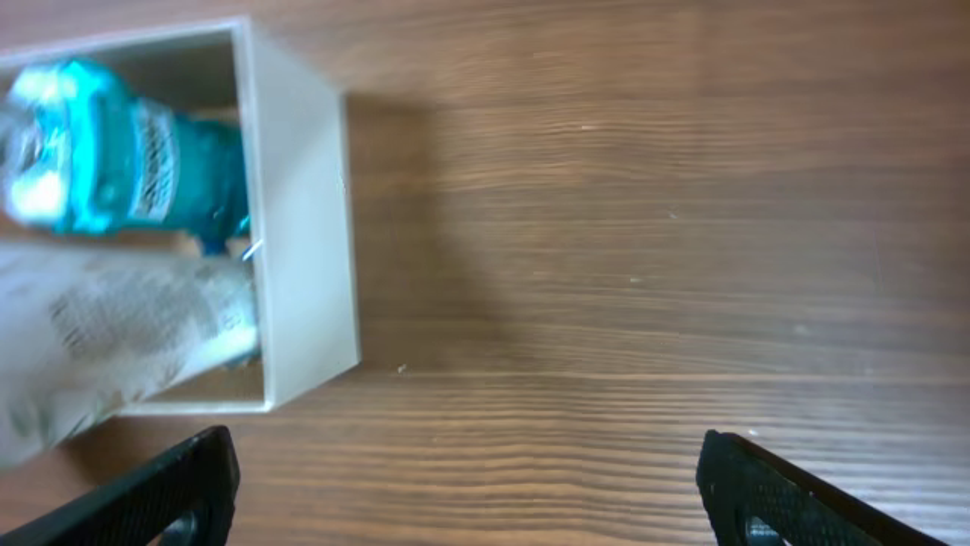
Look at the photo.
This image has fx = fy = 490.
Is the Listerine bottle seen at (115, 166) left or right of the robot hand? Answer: Left
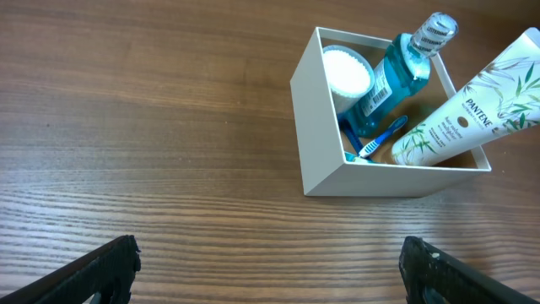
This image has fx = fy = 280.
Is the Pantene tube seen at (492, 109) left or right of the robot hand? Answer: Right
